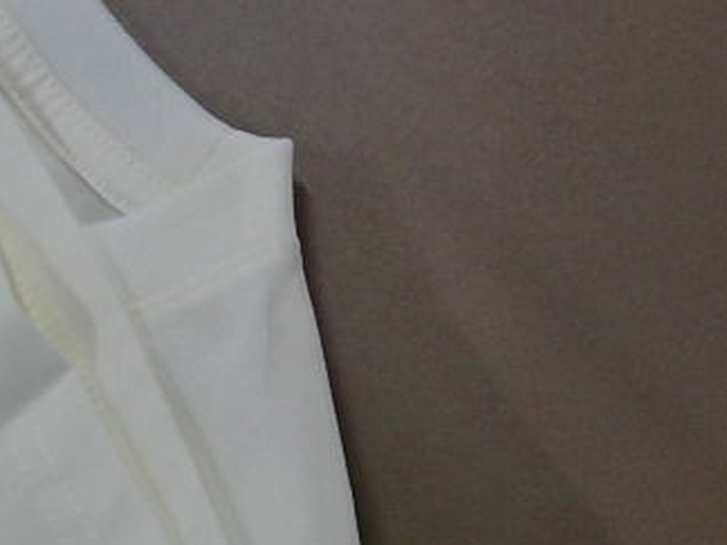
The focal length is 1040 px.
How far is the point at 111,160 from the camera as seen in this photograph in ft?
0.710

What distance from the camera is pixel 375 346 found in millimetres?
211

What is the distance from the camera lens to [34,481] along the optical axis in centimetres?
20.4

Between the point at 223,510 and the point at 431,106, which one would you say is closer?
the point at 223,510

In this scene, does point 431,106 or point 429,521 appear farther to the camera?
point 431,106

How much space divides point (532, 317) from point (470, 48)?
2.30 inches

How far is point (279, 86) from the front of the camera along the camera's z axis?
0.225 metres

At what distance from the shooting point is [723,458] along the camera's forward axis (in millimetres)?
202

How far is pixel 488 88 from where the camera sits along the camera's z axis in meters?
0.222

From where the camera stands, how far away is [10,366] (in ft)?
0.691

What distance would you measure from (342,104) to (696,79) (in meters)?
0.071

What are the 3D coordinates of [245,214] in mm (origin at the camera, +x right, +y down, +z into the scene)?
(-24, -12, 209)

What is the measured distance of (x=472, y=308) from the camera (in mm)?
212

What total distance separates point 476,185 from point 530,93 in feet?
0.073

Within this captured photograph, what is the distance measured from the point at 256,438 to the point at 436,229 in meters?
0.057

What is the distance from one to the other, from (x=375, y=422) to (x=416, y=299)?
0.087ft

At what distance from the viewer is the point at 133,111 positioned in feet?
0.716

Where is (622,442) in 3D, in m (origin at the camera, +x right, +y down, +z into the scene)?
(0.050, 0.033, 0.204)

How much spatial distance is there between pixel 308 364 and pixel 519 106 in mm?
69

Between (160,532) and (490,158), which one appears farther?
(490,158)

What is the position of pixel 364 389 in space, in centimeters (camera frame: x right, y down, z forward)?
(0.0, 2.4, 20.9)
